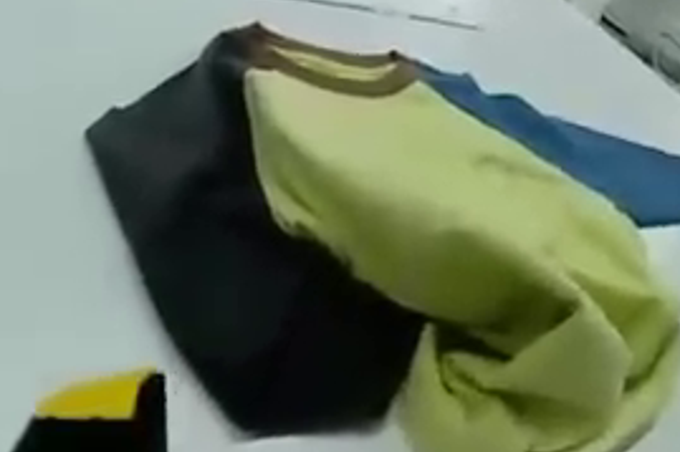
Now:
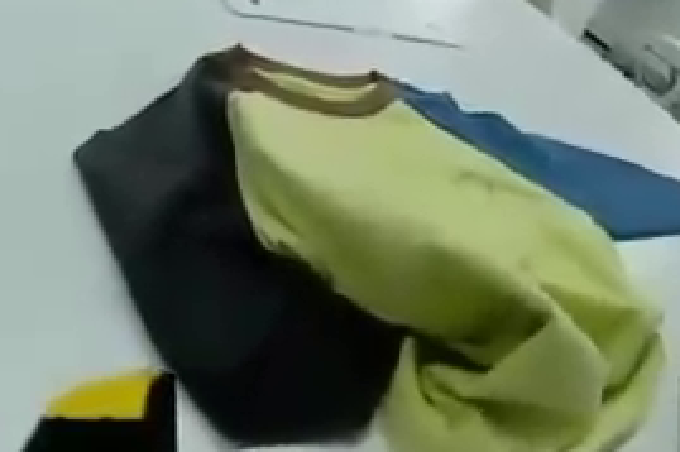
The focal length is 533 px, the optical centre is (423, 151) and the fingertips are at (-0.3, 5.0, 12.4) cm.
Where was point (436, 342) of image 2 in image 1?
[456, 329]
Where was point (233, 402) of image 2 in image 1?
[248, 391]
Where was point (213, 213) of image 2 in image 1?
[232, 193]
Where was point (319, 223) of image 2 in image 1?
[338, 205]
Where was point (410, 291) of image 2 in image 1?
[430, 277]
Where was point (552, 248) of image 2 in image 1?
[575, 234]
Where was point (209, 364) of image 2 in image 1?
[224, 352]
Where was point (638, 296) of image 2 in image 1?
[660, 285]
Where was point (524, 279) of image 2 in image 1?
[549, 264]
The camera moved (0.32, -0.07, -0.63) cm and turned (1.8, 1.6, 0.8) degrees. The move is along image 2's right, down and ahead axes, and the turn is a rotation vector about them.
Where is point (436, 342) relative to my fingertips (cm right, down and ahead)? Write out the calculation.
In image 1: (456, 329)
Lens distortion: small
Corrected for the turn = (456, 329) rotated by (-1.8, -1.6, -0.8) degrees = (444, 347)
Disparity in x = 444 - 436 = 8 px, too small to triangulate
Estimated depth ~ 22.0 cm
Right of the camera ~ 0.5 cm
Down from the camera ~ 8.2 cm
Offset = (right, down, depth) - fingertips = (0.5, 8.2, 22.0) - (-0.3, 5.0, 12.4) = (0.8, 3.2, 9.6) cm
Would the fingertips close on that exact spot? no
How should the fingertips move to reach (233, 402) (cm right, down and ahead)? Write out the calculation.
In image 1: (248, 391)
Lens distortion: too large to triangulate
Estimated depth ~ 17.1 cm
Right of the camera ~ -7.0 cm
Down from the camera ~ 9.2 cm
Offset = (right, down, depth) - fingertips = (-7.0, 9.2, 17.1) - (-0.3, 5.0, 12.4) = (-6.7, 4.2, 4.7) cm
Would the fingertips close on that exact spot? no
